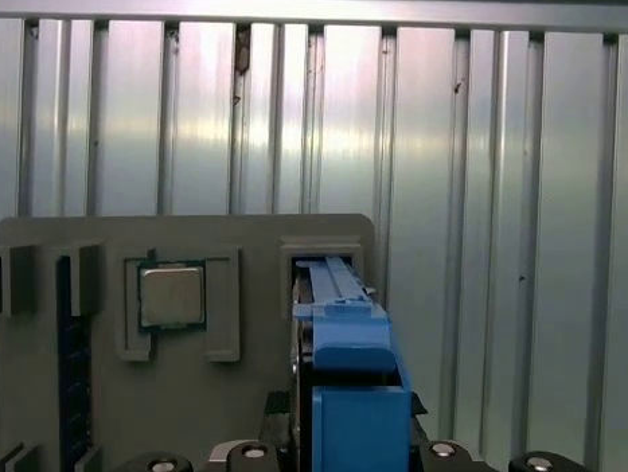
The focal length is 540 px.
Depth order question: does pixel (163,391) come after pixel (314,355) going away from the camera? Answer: Yes
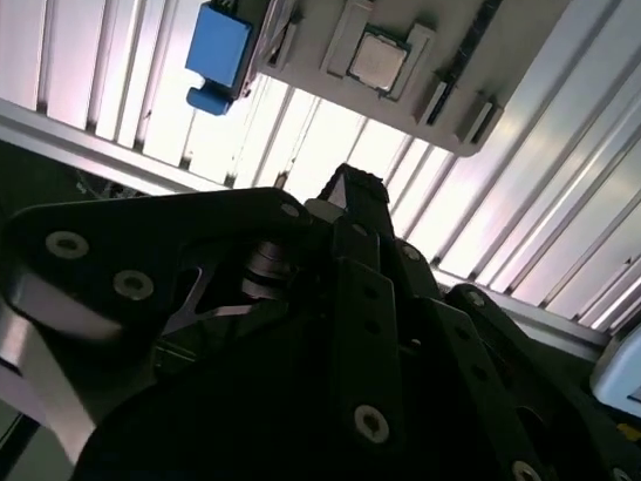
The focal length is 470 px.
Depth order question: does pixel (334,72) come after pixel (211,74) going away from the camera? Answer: Yes
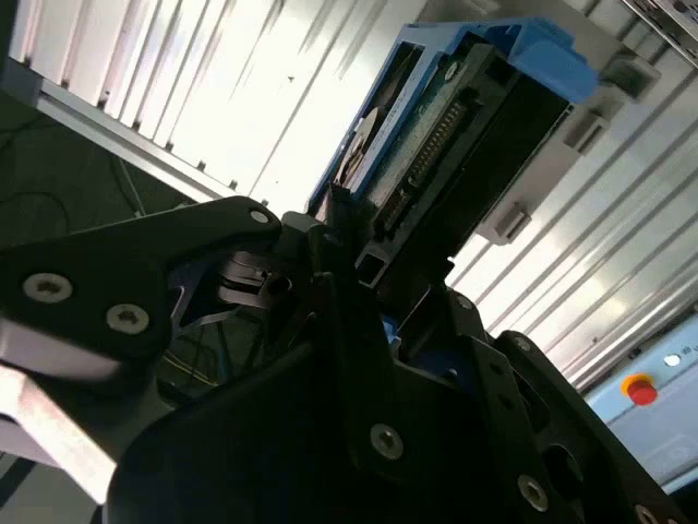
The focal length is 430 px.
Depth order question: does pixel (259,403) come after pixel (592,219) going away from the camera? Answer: No
